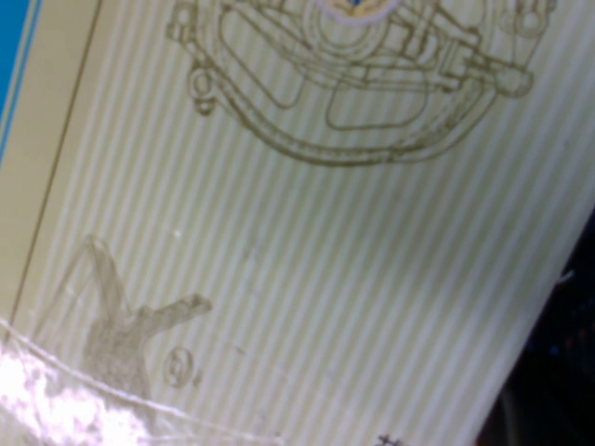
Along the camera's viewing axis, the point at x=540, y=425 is 84 millimeters out.
